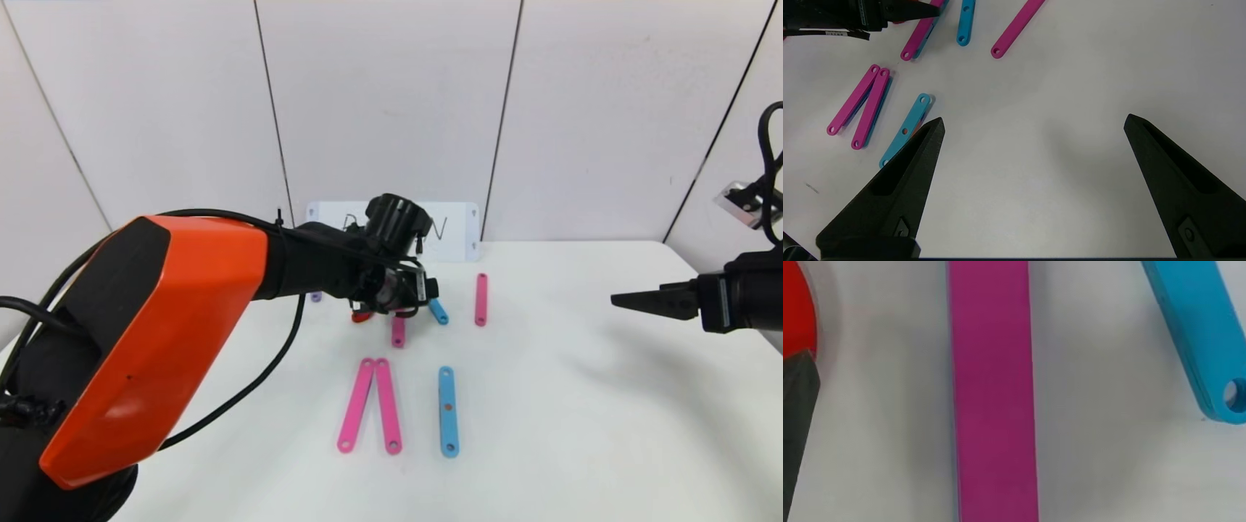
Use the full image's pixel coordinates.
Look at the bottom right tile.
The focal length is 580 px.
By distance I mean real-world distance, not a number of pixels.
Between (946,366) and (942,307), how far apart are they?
0.015 meters

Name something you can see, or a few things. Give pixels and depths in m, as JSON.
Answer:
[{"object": "pink strip", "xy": [995, 398], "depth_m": 0.143}]

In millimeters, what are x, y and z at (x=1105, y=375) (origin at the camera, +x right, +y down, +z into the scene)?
(25, -4, 163)

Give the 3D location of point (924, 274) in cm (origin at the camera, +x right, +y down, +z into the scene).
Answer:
(-2.3, -3.0, 14.9)

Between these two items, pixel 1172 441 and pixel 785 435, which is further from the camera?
pixel 1172 441

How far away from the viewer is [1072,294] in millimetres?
160

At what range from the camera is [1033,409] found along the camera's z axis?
0.477 ft

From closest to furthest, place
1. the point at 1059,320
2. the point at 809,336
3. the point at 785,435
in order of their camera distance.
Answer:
1. the point at 785,435
2. the point at 809,336
3. the point at 1059,320

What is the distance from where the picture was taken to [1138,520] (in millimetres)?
167

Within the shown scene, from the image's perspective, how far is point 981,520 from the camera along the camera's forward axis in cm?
14.3

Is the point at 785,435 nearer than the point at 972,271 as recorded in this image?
Yes

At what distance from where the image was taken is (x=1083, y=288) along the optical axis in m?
0.161

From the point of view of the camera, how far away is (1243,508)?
0.176 meters

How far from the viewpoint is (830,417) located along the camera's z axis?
144 millimetres

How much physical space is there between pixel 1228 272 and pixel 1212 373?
3.3 cm

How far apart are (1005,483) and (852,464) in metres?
0.039

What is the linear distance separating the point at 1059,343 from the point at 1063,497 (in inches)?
1.68

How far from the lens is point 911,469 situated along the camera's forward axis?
0.149m
